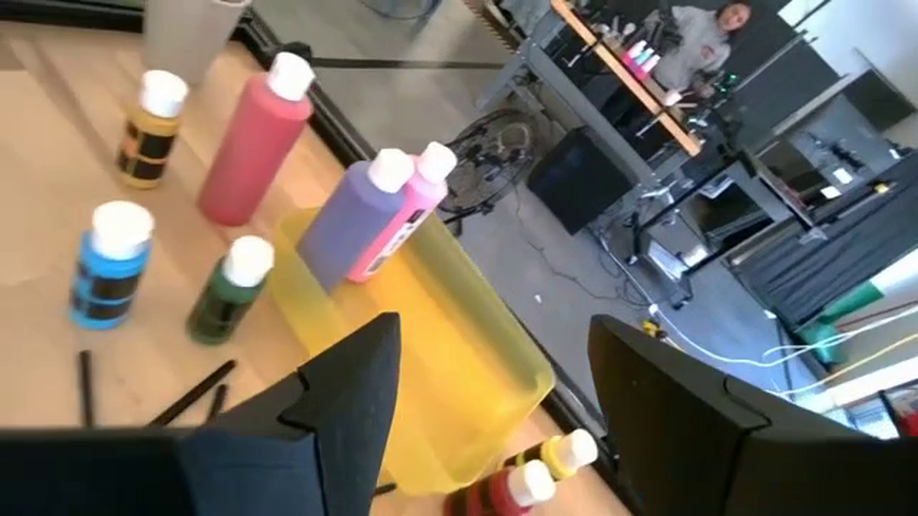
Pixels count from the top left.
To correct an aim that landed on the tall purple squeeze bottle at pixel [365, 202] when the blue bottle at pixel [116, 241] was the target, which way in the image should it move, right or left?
left

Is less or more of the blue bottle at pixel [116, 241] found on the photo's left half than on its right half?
more

